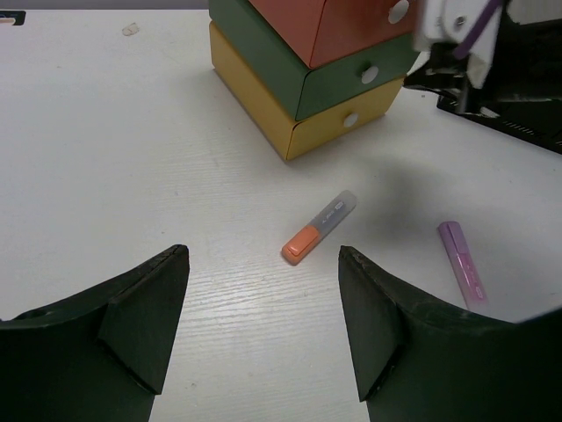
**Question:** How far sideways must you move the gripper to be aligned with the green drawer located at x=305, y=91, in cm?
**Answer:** right 3.4

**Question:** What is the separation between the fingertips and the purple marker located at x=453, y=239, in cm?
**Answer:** 34.3

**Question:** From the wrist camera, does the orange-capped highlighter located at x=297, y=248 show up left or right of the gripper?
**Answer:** right

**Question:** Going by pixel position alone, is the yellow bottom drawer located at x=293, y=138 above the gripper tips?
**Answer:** yes

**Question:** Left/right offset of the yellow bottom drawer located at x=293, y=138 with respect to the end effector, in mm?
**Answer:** right 26

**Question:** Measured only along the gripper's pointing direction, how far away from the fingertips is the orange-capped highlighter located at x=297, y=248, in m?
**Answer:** 0.131

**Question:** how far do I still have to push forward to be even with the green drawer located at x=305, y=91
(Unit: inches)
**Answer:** 9.0

